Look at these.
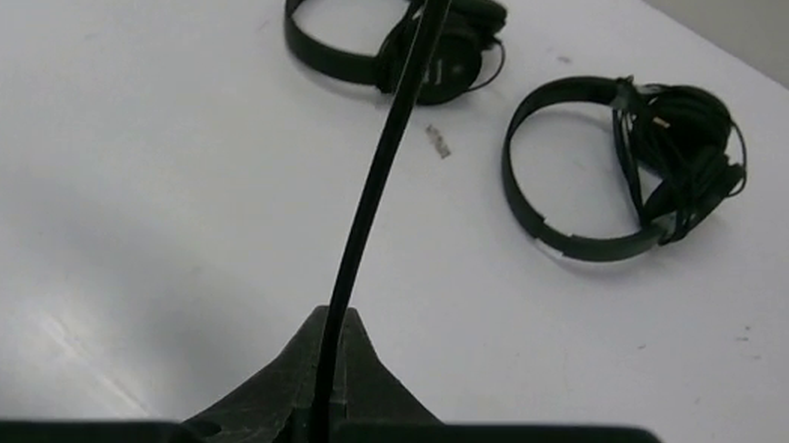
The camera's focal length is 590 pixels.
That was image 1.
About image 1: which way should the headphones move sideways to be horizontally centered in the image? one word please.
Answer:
Left.
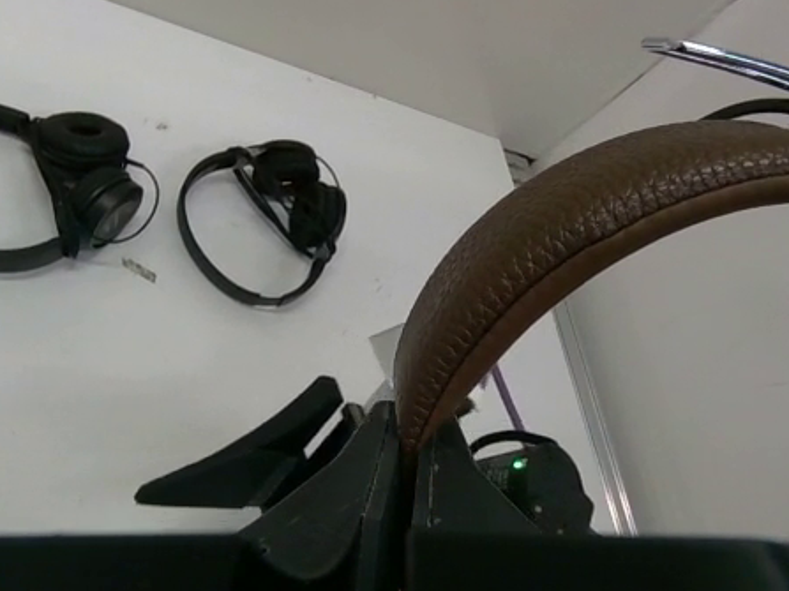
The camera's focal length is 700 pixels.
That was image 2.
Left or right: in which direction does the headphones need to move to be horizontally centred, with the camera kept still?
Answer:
Right.
